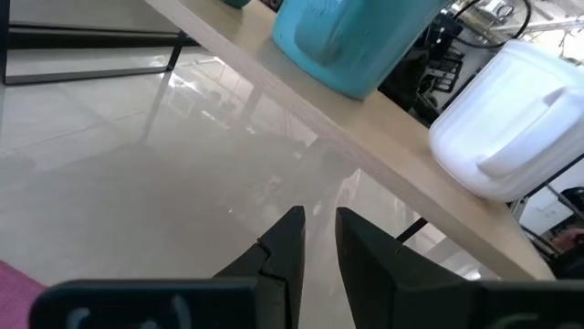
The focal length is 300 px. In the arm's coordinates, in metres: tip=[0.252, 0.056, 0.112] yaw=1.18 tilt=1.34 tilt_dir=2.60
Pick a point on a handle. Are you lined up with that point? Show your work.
Handle: pixel (509, 156)
Going straight down, the gripper lands at: (321, 219)
Offset right in the picture: about 0.120 m
Offset up in the picture: about 0.078 m
Picture right, in the arm's axes = (cos(yaw), sin(yaw)) = (cos(1.18), sin(1.18)) = (0.381, 0.925)
Picture up, in the arm's axes = (-sin(yaw), cos(yaw)) = (-0.925, 0.381)
Move = offset right * picture right + offset up * picture up = 0.120 * (0.381, 0.925) + 0.078 * (-0.925, 0.381) = (-0.026, 0.141) m
New position = tip + move = (0.252, 0.056) + (-0.026, 0.141) = (0.226, 0.197) m
Length of the move = sqrt((-0.026)^2 + 0.141^2) = 0.143 m
Lined up (within 0.02 m)? 0.143 >= 0.02, so no
